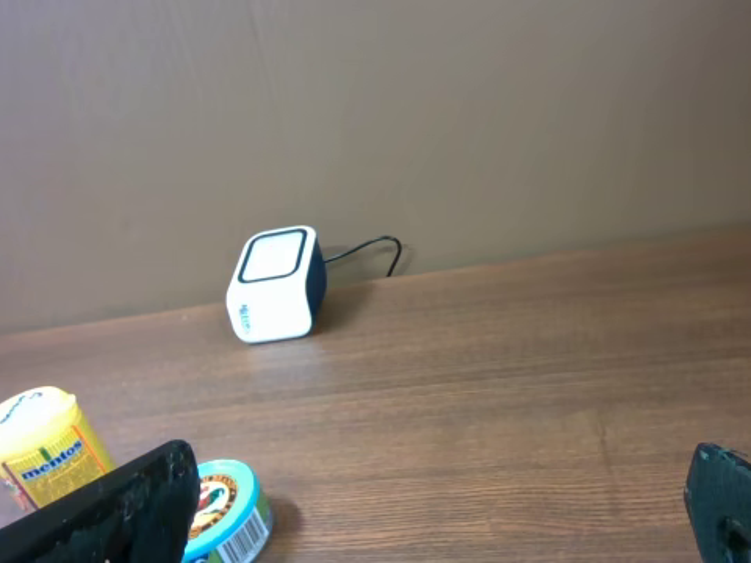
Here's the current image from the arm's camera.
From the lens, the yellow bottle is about three hundred fifteen millimetres away.
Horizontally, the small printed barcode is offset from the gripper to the left.
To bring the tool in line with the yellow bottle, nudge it left.
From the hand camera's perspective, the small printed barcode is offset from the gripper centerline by one hundred eighty-eight millimetres down.
